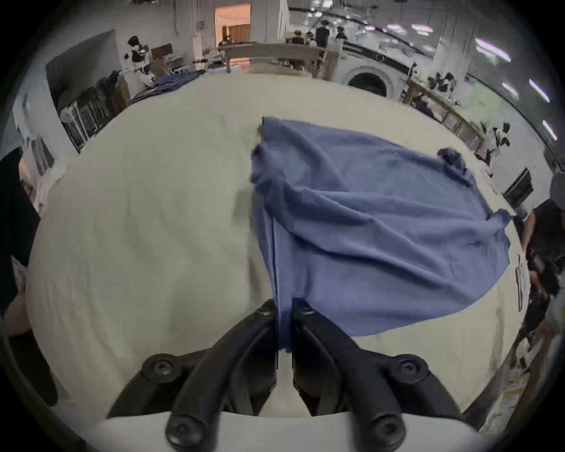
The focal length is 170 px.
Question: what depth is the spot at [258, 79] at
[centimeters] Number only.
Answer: 46.6

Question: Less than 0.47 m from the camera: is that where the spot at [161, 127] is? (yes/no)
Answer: Yes.

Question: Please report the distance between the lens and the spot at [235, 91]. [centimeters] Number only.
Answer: 36.9

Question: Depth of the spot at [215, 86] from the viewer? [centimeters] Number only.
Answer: 40.8

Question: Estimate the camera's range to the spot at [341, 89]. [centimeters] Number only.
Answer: 49.5

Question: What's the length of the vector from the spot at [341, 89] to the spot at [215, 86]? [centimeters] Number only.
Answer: 47.3

